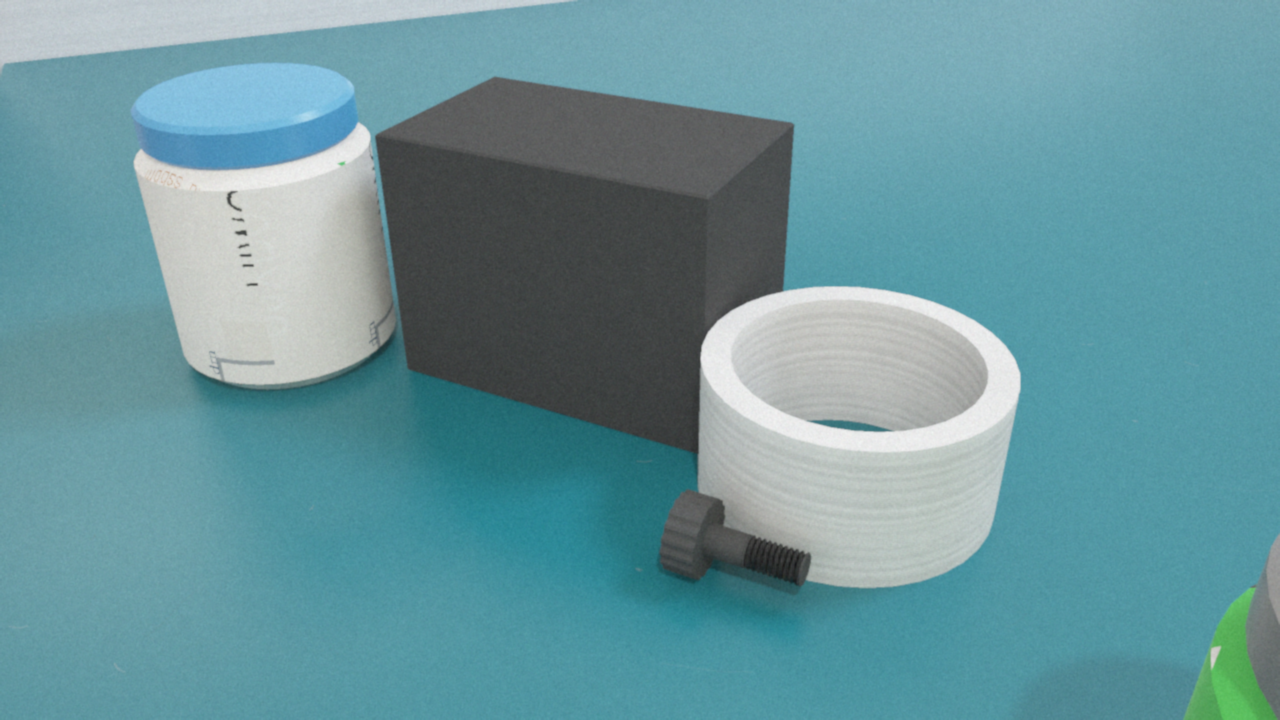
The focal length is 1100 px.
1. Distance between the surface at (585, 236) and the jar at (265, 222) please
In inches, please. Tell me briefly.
Straight line: 4.3 in.
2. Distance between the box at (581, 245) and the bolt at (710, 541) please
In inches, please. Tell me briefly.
Straight line: 4.1 in.
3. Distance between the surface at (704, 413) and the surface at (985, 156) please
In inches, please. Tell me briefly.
Straight line: 13.6 in.
